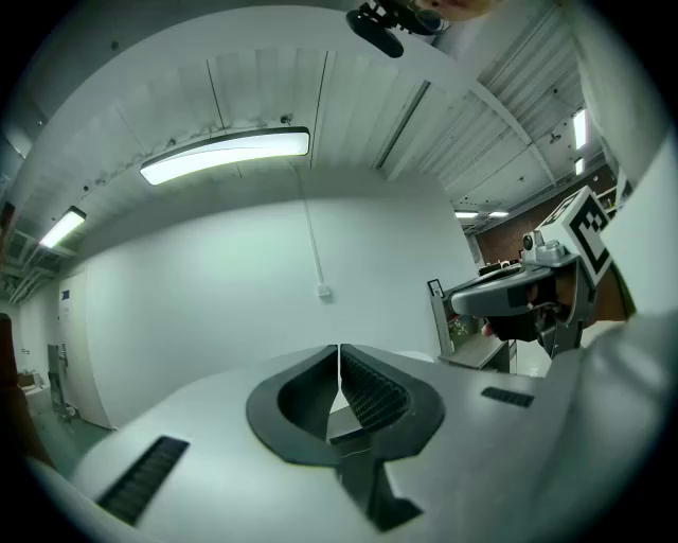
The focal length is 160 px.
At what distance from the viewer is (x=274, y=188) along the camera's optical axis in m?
1.40

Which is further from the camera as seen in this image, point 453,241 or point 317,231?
point 453,241

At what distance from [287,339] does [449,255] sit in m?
1.92

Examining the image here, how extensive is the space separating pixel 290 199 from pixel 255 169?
52.4 centimetres

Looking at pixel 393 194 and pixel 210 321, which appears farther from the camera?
pixel 393 194

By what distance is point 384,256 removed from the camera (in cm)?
146.5

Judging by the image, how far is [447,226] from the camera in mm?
1796

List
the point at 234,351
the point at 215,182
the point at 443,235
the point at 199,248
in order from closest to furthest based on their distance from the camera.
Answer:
the point at 234,351, the point at 199,248, the point at 215,182, the point at 443,235

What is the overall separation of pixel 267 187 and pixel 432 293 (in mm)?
1946

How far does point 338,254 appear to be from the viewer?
4.500 feet

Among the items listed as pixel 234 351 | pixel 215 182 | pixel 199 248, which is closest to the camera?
pixel 234 351

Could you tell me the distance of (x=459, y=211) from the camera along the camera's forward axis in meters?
2.55

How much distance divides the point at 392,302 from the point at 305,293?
759mm

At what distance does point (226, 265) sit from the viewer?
114.3 centimetres

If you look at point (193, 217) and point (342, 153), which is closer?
point (193, 217)

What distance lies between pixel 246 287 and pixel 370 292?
1.01 metres

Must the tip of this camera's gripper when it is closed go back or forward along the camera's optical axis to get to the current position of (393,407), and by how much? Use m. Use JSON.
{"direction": "back", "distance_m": 0.052}

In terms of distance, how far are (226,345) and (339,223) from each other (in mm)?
1401

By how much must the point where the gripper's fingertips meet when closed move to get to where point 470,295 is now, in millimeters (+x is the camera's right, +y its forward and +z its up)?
(128, 28, 27)

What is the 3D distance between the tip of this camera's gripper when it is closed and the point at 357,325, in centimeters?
121.8

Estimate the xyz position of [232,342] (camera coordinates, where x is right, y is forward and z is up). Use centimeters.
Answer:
(-80.9, 102.1, -54.7)

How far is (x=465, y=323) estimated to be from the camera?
4.353ft

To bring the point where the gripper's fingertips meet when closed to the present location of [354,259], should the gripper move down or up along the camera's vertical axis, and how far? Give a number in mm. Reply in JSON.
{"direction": "up", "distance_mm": 147}

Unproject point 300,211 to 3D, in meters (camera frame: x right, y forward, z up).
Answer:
(-0.358, 1.397, 0.537)

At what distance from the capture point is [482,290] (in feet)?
0.41

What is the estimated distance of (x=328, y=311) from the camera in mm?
1235

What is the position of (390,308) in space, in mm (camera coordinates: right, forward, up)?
(450, 1352, -337)
